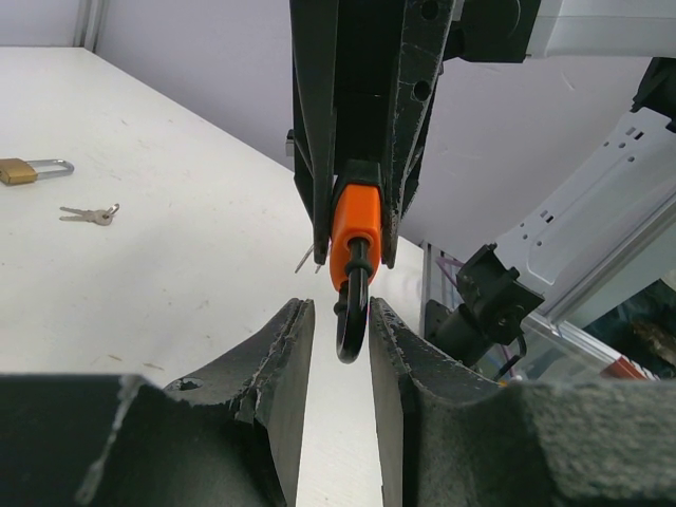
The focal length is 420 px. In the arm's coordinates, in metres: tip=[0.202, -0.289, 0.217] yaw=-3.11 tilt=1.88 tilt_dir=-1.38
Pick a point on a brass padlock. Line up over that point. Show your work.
Brass padlock: pixel (17, 171)
Going straight down, the gripper lands at: (338, 307)
Gap right in the image: about -0.262 m
Gap up in the image: about 0.254 m
Image right, in the arm's axes = (cos(yaw), sin(yaw)) = (cos(-3.11), sin(-3.11)) = (-1.000, -0.032)
Image up, in the arm's axes = (-sin(yaw), cos(yaw)) = (0.032, -1.000)
Move = gap right * image right + gap up * image up = -0.262 * (-1.000, -0.032) + 0.254 * (0.032, -1.000) = (0.270, -0.246) m
New position = tip + move = (0.202, -0.289) + (0.270, -0.246) = (0.472, -0.535) m
Distance to move = sqrt(0.270^2 + (-0.246)^2) = 0.365 m
Already lined up (within 0.02 m)? 0.365 >= 0.02, so no
